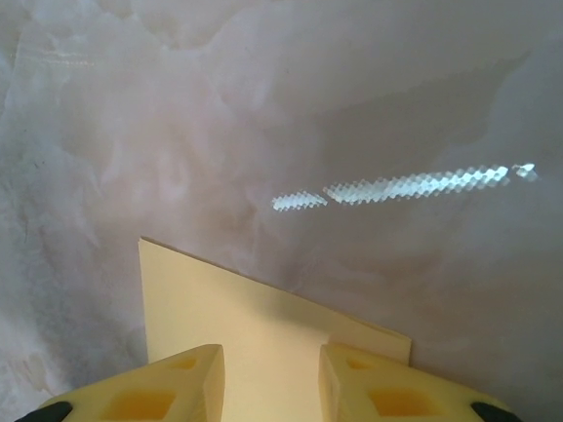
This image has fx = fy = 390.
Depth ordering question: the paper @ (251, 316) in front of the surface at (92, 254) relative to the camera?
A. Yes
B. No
A.
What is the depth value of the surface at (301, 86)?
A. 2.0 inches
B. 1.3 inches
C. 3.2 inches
C.
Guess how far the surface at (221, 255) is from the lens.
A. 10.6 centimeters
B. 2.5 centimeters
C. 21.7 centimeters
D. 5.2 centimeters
A.
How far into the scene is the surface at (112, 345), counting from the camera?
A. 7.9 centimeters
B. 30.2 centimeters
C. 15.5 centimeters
C.
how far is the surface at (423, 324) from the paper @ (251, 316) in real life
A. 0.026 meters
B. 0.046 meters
B.
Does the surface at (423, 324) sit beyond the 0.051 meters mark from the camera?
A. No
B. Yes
B.
